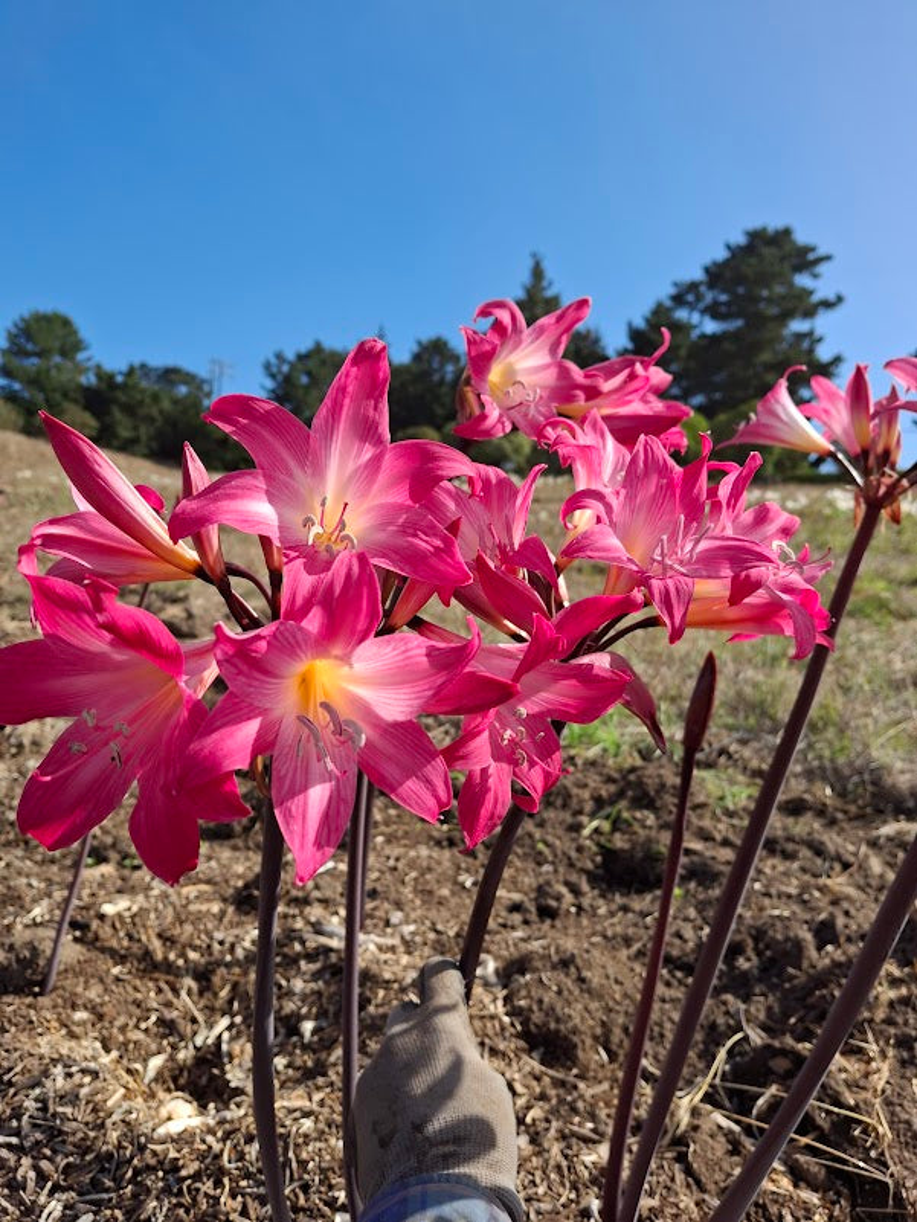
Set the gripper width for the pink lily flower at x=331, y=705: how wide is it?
0.099 m
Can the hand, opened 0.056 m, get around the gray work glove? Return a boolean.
false
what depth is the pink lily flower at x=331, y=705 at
0.407 m
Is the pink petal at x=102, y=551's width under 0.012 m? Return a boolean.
false
